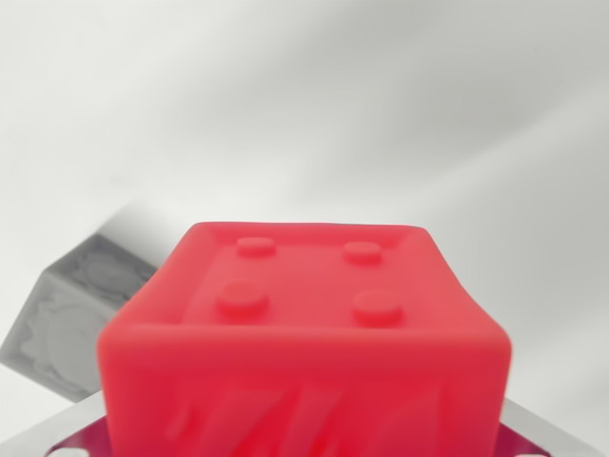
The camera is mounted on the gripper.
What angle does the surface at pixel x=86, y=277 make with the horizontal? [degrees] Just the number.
88
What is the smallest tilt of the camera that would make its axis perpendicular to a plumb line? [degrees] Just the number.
72
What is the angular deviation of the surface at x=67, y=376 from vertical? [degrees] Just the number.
84
